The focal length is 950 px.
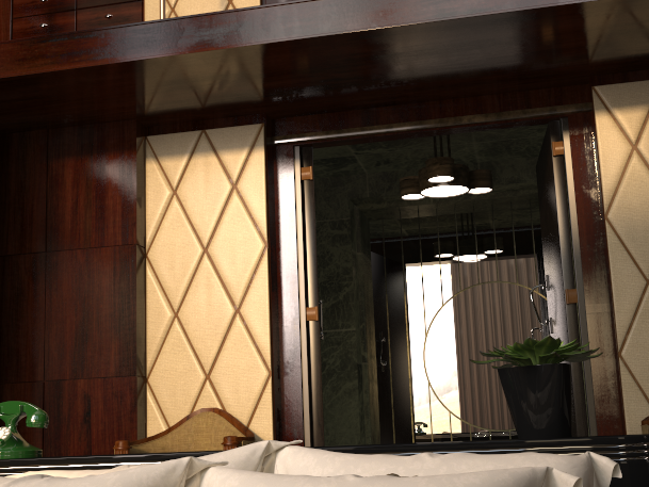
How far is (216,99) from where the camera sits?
430 cm

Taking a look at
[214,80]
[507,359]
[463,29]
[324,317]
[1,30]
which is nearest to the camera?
[507,359]

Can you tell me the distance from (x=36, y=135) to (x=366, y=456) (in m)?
3.41

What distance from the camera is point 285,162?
14.9 feet

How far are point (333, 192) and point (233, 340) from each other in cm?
193

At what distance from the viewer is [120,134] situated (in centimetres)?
451

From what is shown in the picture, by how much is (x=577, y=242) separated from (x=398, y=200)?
195cm

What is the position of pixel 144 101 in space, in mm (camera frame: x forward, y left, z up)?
(4286, 817, 642)

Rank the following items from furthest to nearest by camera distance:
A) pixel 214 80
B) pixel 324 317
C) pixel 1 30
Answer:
pixel 324 317 → pixel 1 30 → pixel 214 80

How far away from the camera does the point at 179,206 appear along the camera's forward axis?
4471 mm

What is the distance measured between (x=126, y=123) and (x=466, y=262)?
8.25 ft

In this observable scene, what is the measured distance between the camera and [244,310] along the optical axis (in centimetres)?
431

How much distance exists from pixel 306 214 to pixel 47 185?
1.26 m

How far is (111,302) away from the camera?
4.35 meters

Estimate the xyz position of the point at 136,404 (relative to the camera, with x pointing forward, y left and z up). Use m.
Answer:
(4.24, 0.84, -0.72)

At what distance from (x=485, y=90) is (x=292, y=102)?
0.89 m

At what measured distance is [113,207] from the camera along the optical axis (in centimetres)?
445

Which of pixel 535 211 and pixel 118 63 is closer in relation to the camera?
pixel 118 63

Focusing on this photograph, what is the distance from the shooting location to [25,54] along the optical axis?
394cm

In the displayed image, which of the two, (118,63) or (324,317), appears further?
(324,317)

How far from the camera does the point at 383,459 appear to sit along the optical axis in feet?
5.36

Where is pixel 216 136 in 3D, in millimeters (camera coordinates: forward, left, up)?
(4494, 512, 506)
